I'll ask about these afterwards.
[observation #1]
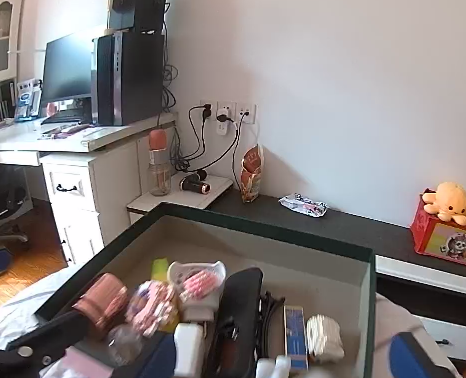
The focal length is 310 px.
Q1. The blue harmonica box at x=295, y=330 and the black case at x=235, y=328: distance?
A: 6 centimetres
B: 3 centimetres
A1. A

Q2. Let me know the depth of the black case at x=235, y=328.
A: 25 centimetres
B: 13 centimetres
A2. A

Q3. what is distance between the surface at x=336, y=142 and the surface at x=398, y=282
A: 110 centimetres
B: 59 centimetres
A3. B

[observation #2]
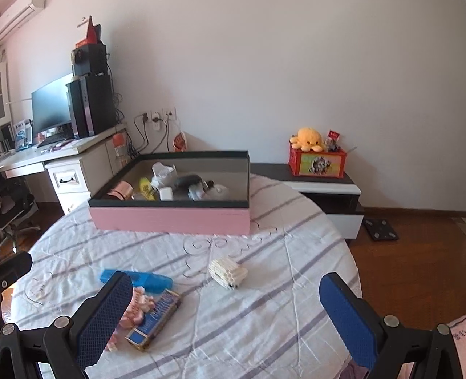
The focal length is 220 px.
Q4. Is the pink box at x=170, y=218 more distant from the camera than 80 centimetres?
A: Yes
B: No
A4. B

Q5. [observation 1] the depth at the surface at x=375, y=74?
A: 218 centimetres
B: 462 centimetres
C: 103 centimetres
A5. C

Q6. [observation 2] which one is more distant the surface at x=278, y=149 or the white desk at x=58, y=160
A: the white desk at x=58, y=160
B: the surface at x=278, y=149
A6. B

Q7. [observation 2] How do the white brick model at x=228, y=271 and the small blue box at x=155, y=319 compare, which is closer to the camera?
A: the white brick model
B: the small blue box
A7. B

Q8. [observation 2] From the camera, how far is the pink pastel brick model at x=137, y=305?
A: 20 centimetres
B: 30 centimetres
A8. A

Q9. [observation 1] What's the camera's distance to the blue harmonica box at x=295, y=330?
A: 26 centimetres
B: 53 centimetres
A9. A

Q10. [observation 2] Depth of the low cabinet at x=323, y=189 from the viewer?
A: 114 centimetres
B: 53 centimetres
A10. A

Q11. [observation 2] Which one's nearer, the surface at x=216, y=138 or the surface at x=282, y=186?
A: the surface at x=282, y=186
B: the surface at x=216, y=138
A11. A

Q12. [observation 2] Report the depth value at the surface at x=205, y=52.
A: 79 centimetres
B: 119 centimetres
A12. B

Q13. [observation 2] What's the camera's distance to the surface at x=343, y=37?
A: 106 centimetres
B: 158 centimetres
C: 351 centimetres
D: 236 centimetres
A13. A

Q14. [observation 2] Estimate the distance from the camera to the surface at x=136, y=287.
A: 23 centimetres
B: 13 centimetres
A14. A

